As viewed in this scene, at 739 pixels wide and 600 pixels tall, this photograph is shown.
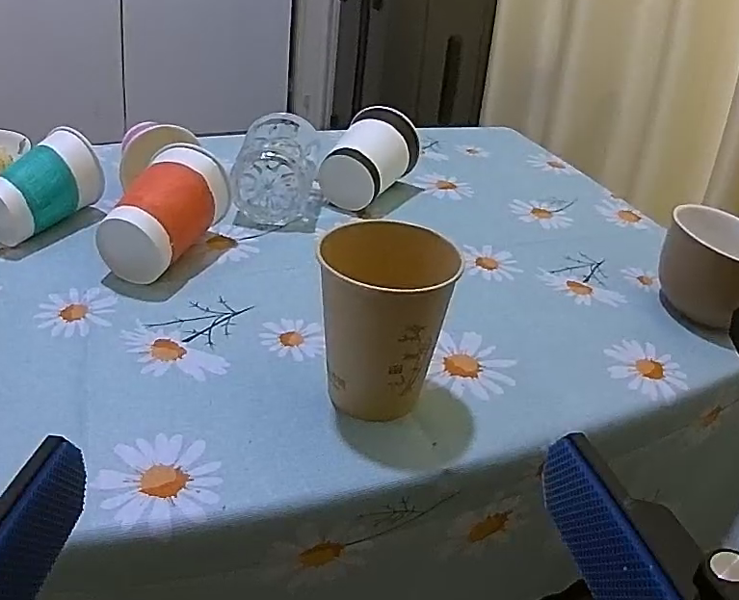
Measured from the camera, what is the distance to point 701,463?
41.0 centimetres

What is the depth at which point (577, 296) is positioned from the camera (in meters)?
0.437

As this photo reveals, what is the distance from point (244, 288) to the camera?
39.7 cm

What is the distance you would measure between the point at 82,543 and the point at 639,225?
1.820 ft

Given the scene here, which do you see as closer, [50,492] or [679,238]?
[50,492]

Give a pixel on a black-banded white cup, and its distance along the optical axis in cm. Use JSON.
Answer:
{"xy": [371, 158], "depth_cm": 49.3}

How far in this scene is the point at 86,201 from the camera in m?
0.444

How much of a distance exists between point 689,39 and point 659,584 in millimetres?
1158

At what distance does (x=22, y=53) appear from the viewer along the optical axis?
4.461ft

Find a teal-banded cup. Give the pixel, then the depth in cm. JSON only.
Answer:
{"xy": [41, 196], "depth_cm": 39.8}

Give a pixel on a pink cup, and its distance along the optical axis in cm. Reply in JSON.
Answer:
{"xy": [154, 139], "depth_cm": 44.7}

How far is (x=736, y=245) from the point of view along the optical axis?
0.426m

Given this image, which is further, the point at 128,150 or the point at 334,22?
the point at 334,22

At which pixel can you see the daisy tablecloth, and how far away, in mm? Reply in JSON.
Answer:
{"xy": [85, 406], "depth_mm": 285}

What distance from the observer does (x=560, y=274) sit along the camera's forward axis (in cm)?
46.2

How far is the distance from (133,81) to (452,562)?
1.615 m

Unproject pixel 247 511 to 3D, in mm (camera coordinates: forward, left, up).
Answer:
(249, 53, -94)

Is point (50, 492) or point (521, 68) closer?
point (50, 492)

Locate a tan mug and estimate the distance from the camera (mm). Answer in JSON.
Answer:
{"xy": [718, 264], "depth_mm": 375}

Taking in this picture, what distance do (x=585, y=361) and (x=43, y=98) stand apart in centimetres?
164.8

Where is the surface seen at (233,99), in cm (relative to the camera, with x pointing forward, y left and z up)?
(169.7, 40.5, 60.6)

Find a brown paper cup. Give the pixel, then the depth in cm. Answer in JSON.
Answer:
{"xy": [388, 317], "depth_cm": 26.2}

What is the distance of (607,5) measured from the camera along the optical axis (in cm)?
109.4
